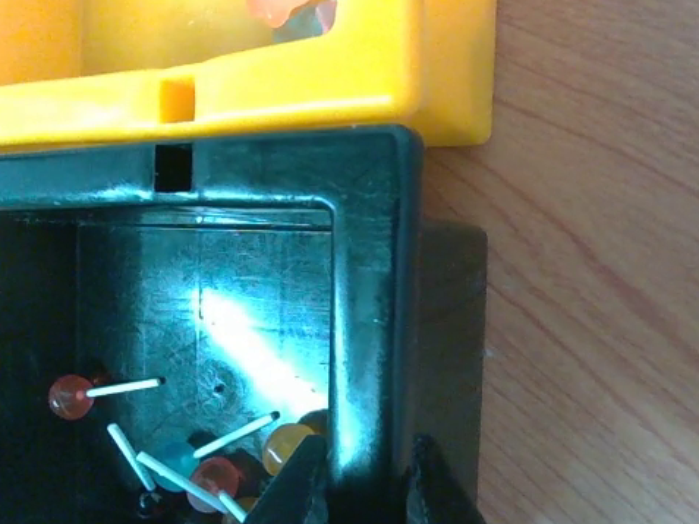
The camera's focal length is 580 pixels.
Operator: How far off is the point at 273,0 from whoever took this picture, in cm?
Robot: about 15.9 centimeters
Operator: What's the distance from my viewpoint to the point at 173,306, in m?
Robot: about 0.184 meters
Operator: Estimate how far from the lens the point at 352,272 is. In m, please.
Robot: about 0.071 meters
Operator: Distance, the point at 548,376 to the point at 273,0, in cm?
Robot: about 12.3 centimeters
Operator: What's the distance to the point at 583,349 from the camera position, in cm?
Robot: about 12.8 centimeters
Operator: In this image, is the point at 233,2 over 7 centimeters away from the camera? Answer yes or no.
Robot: yes
